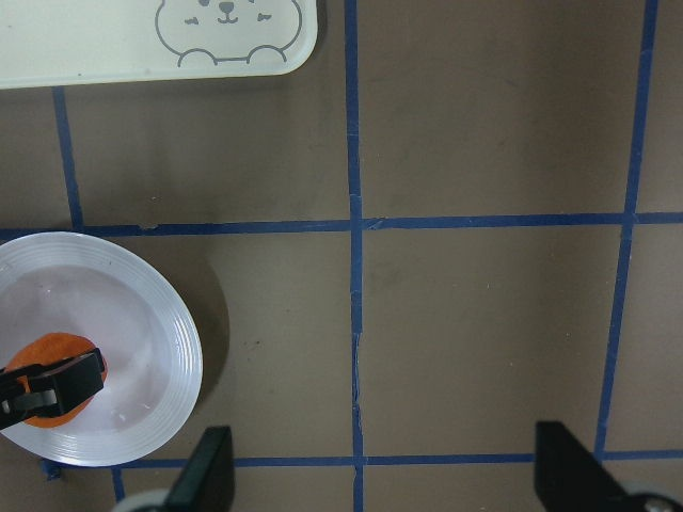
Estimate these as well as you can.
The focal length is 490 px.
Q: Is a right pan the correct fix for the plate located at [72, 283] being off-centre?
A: no
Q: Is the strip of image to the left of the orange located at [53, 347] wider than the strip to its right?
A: no
